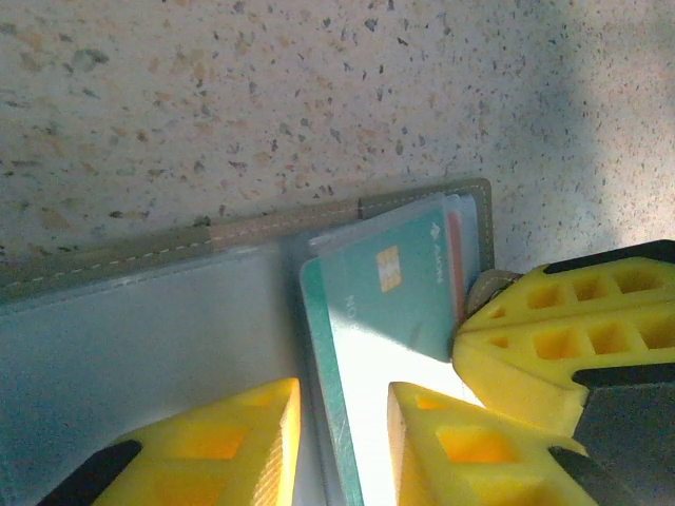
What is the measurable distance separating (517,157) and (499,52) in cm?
3.9

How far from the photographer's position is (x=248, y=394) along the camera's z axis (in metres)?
0.08

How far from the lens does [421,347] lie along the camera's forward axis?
132 mm

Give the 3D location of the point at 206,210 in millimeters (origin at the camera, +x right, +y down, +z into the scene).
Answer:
(-29, -9, 91)

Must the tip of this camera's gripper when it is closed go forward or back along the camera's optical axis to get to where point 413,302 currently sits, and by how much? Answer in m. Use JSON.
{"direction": "forward", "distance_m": 0.033}

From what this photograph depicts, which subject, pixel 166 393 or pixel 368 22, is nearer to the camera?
pixel 166 393

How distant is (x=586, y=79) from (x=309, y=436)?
192 millimetres

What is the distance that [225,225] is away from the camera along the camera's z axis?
0.308 ft

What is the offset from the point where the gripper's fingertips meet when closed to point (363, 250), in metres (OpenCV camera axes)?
(0.006, -0.035, 0.018)

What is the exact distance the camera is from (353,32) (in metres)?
0.11

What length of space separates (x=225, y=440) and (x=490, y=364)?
3.10 inches

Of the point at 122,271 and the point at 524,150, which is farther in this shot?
the point at 524,150

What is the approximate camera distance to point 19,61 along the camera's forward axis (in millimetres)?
69

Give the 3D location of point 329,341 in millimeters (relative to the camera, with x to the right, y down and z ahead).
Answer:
(-2, 23, 107)

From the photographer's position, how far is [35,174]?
2.85 inches

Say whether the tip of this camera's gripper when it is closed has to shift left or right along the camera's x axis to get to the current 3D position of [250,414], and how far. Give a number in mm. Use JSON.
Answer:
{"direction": "left", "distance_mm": 17}

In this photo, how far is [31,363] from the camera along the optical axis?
2.95 inches

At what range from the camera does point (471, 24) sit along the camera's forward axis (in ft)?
0.44

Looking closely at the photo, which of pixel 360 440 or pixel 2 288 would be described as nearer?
pixel 2 288

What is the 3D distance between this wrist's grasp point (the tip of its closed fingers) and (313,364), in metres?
0.02

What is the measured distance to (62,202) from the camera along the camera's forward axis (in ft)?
0.25

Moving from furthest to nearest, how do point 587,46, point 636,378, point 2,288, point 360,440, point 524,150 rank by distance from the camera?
point 587,46
point 524,150
point 360,440
point 636,378
point 2,288

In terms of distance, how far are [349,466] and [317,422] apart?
17 millimetres

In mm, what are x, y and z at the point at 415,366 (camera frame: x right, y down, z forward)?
(25, 36, 131)

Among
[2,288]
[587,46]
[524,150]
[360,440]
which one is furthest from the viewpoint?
[587,46]

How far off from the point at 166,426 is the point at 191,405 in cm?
2.7
